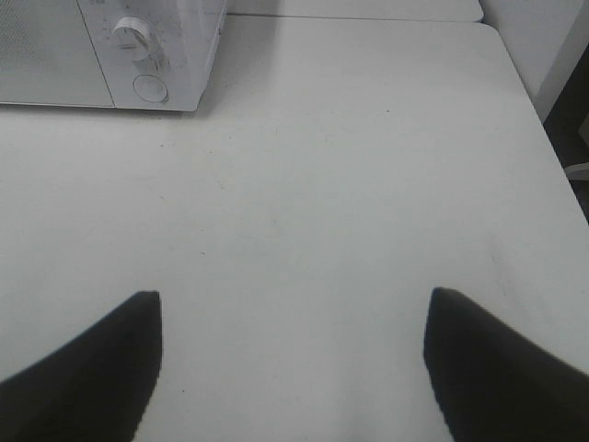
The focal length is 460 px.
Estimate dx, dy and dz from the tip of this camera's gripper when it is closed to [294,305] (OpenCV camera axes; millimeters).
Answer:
(0, 54, 267)

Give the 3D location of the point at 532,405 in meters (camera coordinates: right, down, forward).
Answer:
(0.038, 0.033, 0.075)

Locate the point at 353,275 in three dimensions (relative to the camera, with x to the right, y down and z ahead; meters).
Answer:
(0.053, 0.064, 0.406)

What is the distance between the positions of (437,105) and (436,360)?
19.61 inches

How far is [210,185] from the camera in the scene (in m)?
0.47

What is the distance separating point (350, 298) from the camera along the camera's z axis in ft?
1.28

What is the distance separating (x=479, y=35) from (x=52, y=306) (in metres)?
0.64

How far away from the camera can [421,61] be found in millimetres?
625

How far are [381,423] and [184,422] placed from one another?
14.0 cm

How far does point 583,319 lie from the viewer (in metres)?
0.38

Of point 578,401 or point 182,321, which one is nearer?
point 578,401

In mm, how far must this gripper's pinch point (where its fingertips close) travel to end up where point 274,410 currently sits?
245

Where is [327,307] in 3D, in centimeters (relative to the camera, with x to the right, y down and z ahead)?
(2.8, 8.7, 38.6)

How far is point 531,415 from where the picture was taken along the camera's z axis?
75 mm

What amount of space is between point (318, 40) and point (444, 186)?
0.988 ft

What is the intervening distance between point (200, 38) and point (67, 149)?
18.9 cm

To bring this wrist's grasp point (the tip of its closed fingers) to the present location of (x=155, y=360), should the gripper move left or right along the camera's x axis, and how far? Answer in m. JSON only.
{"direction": "left", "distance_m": 0.034}

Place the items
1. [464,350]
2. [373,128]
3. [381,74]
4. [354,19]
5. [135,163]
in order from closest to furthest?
[464,350]
[135,163]
[373,128]
[381,74]
[354,19]

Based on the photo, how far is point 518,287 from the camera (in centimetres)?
40.1

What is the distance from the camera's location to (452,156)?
507 millimetres

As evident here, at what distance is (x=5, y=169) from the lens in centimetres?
48.4

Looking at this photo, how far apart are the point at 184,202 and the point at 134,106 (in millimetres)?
141

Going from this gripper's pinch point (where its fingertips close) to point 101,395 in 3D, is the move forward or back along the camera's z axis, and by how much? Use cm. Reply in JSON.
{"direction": "back", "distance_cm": 3.6}

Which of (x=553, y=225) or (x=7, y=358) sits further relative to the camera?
(x=553, y=225)

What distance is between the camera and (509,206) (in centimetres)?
46.1

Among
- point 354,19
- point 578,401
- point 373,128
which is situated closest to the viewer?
point 578,401

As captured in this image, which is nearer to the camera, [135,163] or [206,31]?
[135,163]
